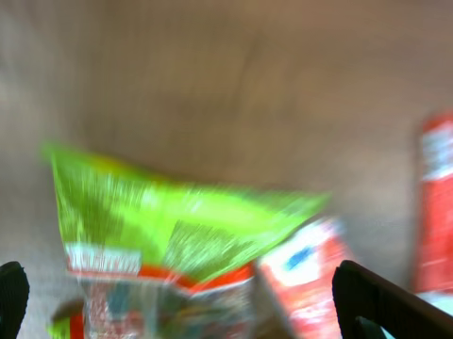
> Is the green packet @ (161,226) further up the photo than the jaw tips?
Yes.
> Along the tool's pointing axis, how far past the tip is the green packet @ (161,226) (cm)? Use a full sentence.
Projected onto the approach axis, the distance from the fingertips to the green packet @ (161,226) comes to 7.7 cm.
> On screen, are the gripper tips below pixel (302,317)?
No.
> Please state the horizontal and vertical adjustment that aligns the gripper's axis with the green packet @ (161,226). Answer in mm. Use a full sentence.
Aligning the claw with the green packet @ (161,226) in gripper coordinates takes 11 mm to the left and 37 mm down.
